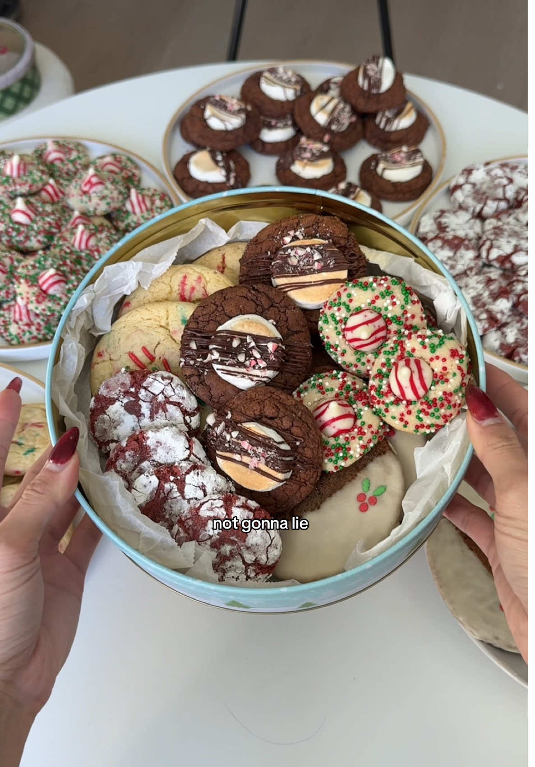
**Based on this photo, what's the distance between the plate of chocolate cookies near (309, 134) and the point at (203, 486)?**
Somewhere around 0.396 meters.

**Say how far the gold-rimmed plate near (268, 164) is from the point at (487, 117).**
About 0.189 meters.

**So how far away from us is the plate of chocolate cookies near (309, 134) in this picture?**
Close to 0.746 meters.

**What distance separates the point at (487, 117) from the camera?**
About 0.752 meters.

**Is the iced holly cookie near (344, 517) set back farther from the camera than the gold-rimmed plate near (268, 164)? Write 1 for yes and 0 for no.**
0

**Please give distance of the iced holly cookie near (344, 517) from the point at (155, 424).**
Approximately 0.113 meters.

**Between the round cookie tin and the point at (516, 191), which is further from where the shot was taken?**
The farther one is the point at (516, 191).

